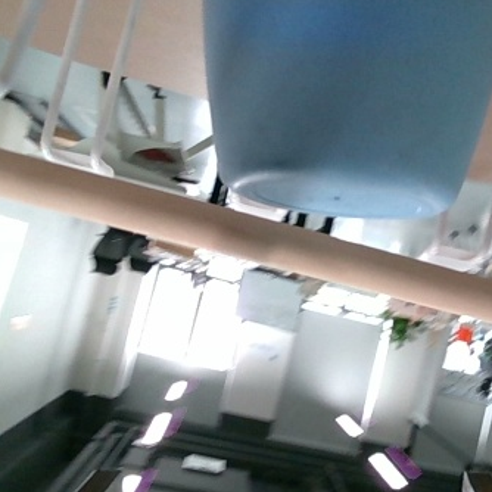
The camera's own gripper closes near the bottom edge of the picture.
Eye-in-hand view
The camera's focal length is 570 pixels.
How big a vertical shift, in the gripper's frame, aims the gripper at the wooden rod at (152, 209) (m)?
Answer:
About 0.078 metres up.
The distance from the gripper fingertips to the cup is what (m)?
Answer:
0.117 metres in a straight line.
